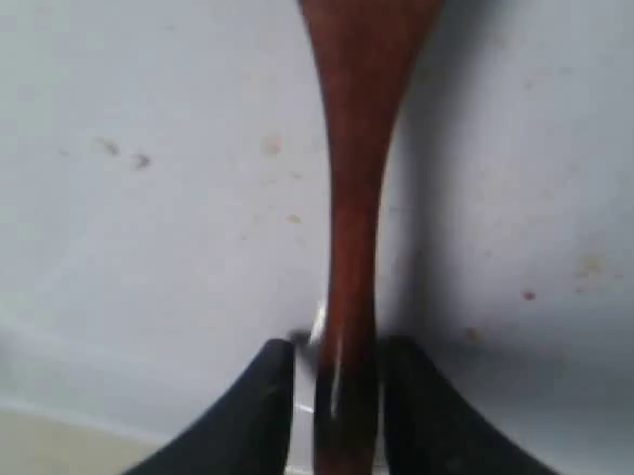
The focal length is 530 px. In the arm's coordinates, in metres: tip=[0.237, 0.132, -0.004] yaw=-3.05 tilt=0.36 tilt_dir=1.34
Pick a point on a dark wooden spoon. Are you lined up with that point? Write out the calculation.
Dark wooden spoon: pixel (366, 38)
Where the gripper would land: (342, 376)
Gap right in the picture ≈ 0.001 m
Gap up in the picture ≈ 0.074 m
Picture right, in the arm's axes = (cos(yaw), sin(yaw)) = (cos(-3.05), sin(-3.05)) = (-0.996, -0.091)
Picture up, in the arm's axes = (-sin(yaw), cos(yaw)) = (0.091, -0.996)
Move = gap right · picture right + gap up · picture up = 0.001 · (-0.996, -0.091) + 0.074 · (0.091, -0.996) = (0.006, -0.074) m
Goal = tip + move = (0.237, 0.132) + (0.006, -0.074) = (0.243, 0.058) m
Distance to move = √(0.006² + (-0.074)²) = 0.074 m
Lined up (within 0.02 m)? 0.074 ≥ 0.02, so no
